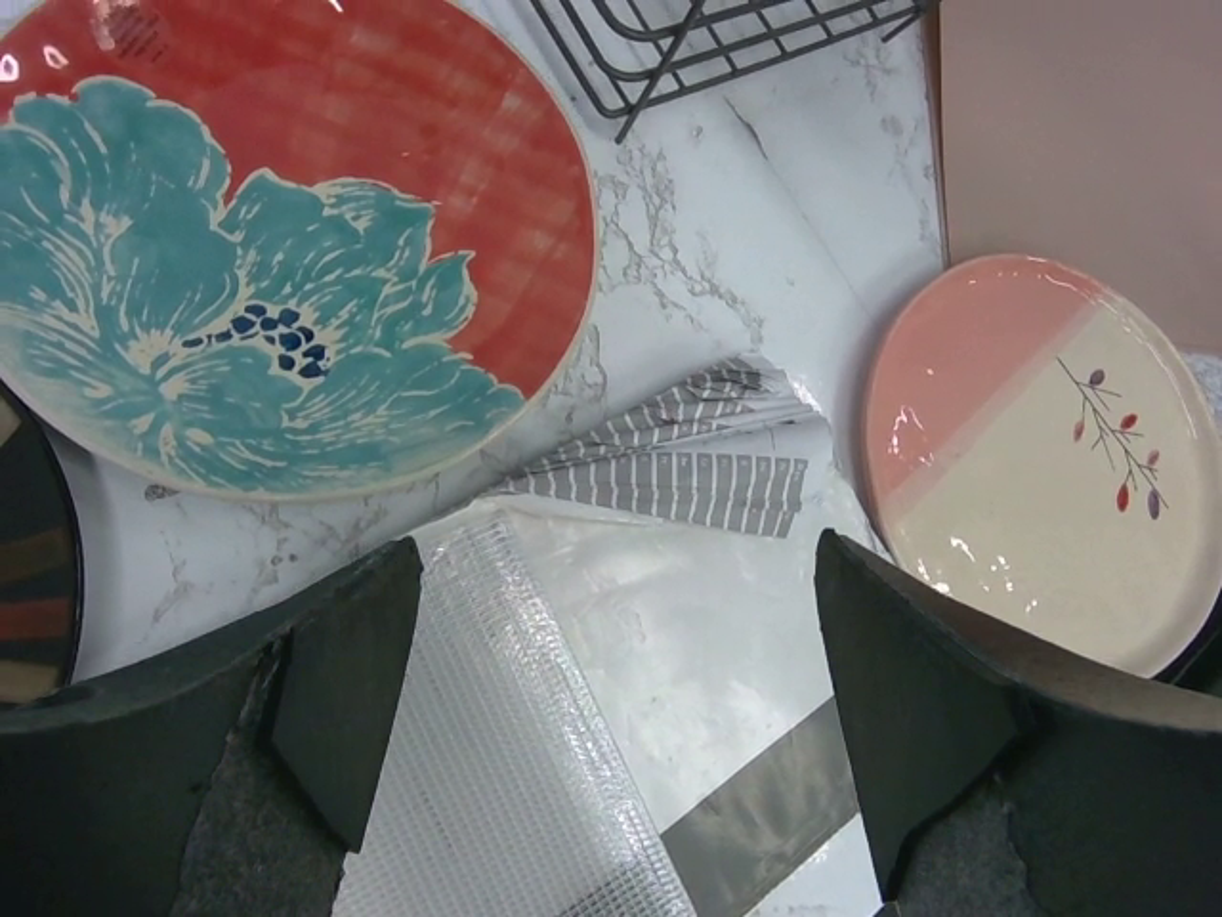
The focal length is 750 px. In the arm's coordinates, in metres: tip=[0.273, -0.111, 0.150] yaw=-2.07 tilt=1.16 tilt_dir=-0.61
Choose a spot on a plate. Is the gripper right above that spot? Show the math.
Plate: pixel (298, 224)
Where the gripper would land: (532, 603)
Gap right in the image ≈ -0.093 m
Gap up in the image ≈ 0.139 m
Image right, in the arm's axes = (cos(yaw), sin(yaw)) = (cos(-2.07), sin(-2.07)) = (-0.479, -0.878)
Image up, in the arm's axes = (-sin(yaw), cos(yaw)) = (0.878, -0.479)
Move = gap right * image right + gap up * image up = -0.093 * (-0.479, -0.878) + 0.139 * (0.878, -0.479) = (0.167, 0.015) m
Target = tip + move = (0.273, -0.111) + (0.167, 0.015) = (0.440, -0.096) m
Length of the move = sqrt(0.167^2 + 0.015^2) = 0.168 m
Lined up (within 0.02 m)? 0.168 >= 0.02, so no
